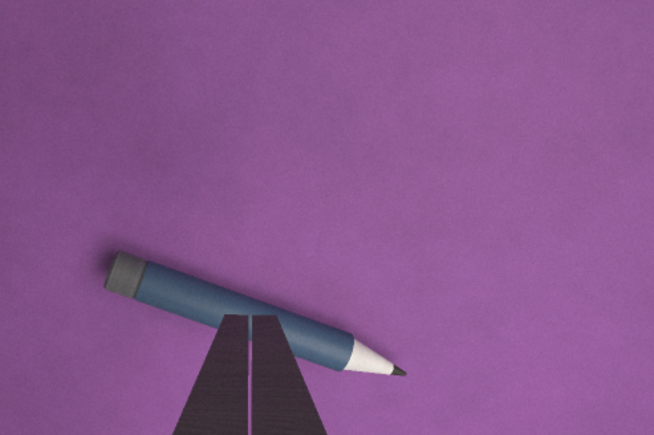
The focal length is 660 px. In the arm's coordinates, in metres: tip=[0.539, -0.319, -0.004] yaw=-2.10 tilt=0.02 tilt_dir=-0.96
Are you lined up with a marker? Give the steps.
Marker: at (222, 300)
Spot straight below the gripper: (249, 250)
Offset right in the picture ≈ -0.009 m
Offset up in the picture ≈ -0.014 m
Picture right, in the arm's axes = (cos(yaw), sin(yaw)) = (cos(-2.10), sin(-2.10)) = (-0.505, -0.863)
Picture up, in the arm's axes = (-sin(yaw), cos(yaw)) = (0.863, -0.505)
Move = offset right × picture right + offset up × picture up = -0.009 × (-0.505, -0.863) + (-0.014) × (0.863, -0.505) = (-0.008, 0.015) m
Target = tip + move = (0.539, -0.319) + (-0.008, 0.015) = (0.531, -0.304) m
Distance to move = √((-0.008)² + 0.015²) = 0.017 m
Lined up (within 0.02 m)? 0.017 < 0.02, so yes
